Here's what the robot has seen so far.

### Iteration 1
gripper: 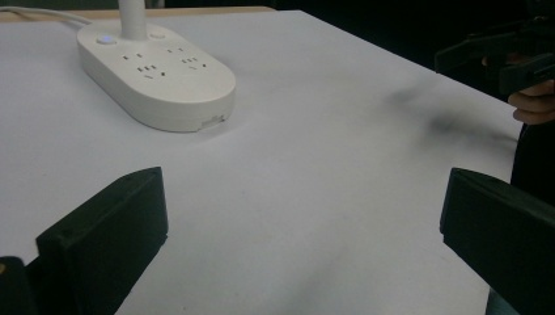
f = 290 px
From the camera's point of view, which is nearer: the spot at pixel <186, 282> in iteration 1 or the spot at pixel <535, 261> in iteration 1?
The spot at pixel <535, 261> in iteration 1 is the nearer one.

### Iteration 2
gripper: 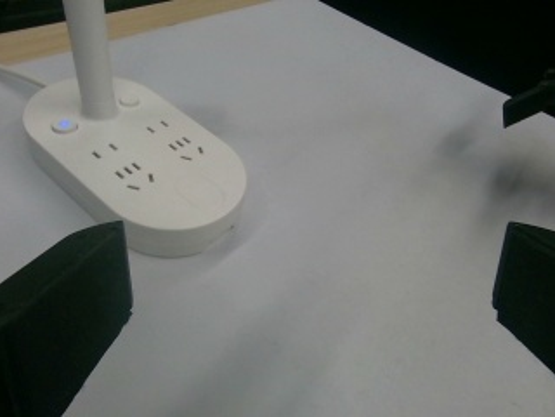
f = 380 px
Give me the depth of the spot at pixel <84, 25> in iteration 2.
About 220 mm.
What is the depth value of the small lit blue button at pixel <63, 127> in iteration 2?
Depth: 254 mm.

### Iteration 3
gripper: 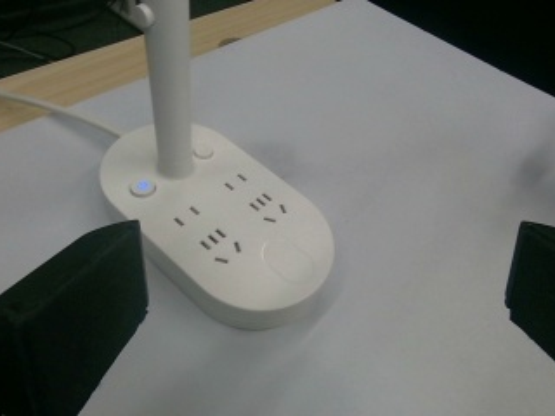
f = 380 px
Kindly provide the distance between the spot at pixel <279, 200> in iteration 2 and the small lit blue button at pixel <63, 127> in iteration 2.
Around 162 mm, point to point.
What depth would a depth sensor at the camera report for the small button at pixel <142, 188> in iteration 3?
Looks like 249 mm.
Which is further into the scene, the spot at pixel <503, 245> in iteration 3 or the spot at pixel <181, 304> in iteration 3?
The spot at pixel <503, 245> in iteration 3, I'd say.
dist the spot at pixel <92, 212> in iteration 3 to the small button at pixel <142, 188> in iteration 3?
Roughly 51 mm.
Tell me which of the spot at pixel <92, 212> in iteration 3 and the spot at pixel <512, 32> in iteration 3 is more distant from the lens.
The spot at pixel <512, 32> in iteration 3 is more distant.
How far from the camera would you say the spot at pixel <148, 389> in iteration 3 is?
Estimated at 208 mm.
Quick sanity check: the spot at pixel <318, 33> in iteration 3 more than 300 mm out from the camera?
yes
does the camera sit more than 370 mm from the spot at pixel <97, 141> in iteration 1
no
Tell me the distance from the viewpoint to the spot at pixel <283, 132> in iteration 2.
Approximately 360 mm.
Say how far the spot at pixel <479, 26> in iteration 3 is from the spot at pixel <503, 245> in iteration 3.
I'd say 449 mm.
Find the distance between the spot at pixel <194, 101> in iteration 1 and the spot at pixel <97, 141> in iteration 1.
Best guess: 78 mm.
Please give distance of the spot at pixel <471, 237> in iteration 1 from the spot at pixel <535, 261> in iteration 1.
I'd say 14 mm.
